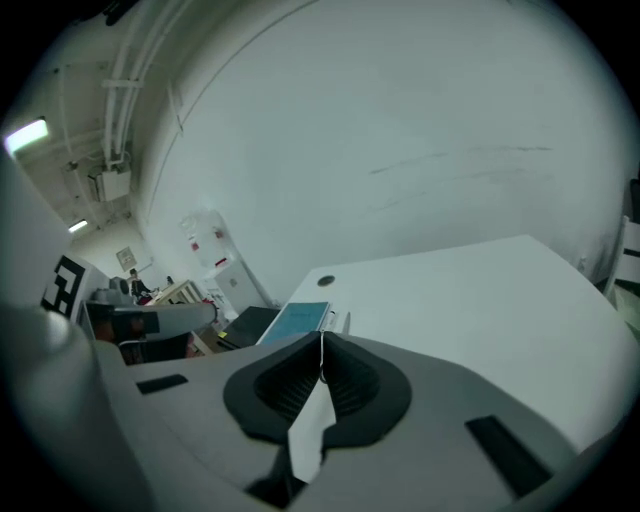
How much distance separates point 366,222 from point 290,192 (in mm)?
425

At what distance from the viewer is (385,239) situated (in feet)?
2.280

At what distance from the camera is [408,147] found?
0.488m

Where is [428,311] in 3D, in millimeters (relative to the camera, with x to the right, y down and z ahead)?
(228, 121, 276)

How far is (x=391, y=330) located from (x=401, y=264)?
0.838 ft

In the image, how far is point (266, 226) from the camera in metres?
0.919

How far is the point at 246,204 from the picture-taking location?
2.959 ft

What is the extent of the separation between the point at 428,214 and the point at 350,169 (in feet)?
1.306

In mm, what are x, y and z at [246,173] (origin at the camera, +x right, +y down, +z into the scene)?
(-461, -500, 798)

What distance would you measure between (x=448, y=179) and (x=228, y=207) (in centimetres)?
130.5

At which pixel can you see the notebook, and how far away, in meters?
[299, 321], 0.381 meters

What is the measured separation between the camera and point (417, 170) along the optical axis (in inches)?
20.32

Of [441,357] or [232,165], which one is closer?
[441,357]

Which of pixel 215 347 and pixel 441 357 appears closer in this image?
pixel 441 357

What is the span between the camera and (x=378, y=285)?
0.419m

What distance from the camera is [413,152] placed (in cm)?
49.0

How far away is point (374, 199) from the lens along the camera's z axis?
2.086 feet

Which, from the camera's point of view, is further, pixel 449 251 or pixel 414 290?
pixel 449 251
